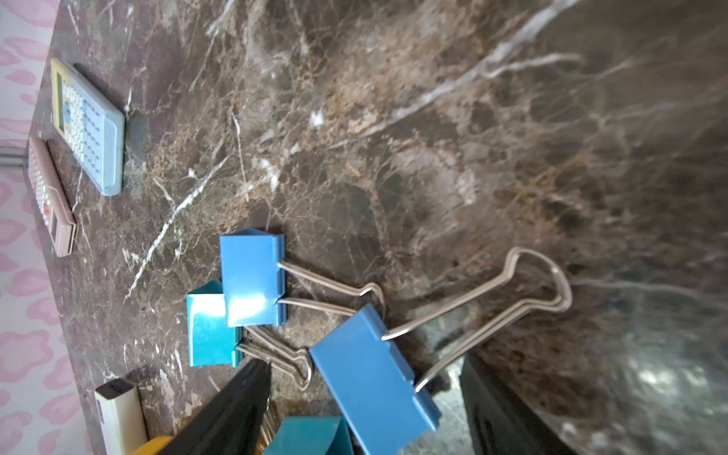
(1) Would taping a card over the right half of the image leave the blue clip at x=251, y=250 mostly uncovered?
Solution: Yes
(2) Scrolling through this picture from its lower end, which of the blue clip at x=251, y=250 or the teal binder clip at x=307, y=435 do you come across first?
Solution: The teal binder clip
